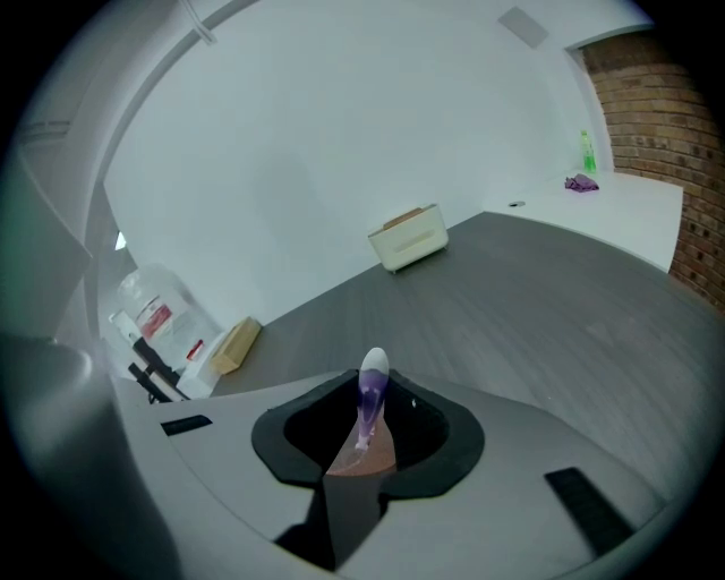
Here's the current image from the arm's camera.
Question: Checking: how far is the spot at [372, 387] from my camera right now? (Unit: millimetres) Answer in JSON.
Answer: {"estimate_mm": 94}

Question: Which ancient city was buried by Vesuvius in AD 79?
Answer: Pompeii

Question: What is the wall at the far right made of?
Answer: Brown bricks

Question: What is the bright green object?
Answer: A bottle

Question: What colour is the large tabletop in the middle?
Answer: The large tabletop is grey.

